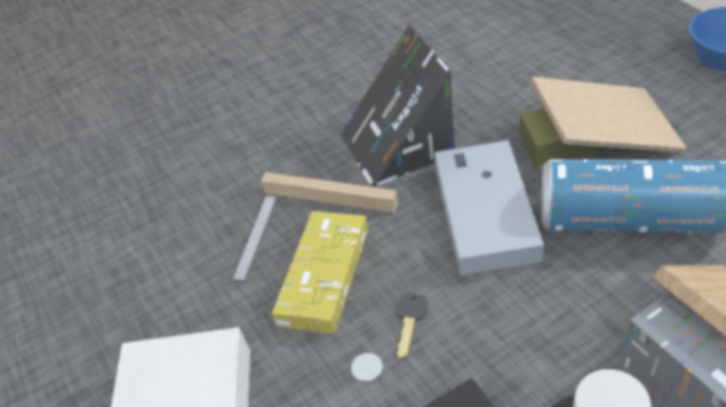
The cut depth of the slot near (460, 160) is 0.5 in.
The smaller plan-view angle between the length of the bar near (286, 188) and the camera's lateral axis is 18 deg.
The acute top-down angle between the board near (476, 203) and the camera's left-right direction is 85 deg.
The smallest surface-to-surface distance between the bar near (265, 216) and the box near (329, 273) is 1.5 in.
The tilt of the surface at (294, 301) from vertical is 90 deg.
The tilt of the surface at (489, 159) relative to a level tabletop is 0 deg.
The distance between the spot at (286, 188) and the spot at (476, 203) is 6.4 in.
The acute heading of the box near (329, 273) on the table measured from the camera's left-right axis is 76 deg.
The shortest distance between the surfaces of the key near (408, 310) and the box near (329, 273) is 1.6 in.
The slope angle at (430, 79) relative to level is 48 deg.
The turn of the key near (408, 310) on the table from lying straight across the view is 77 deg.
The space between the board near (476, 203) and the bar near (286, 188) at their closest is 1.4 in.
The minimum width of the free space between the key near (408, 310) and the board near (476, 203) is 1.3 in.
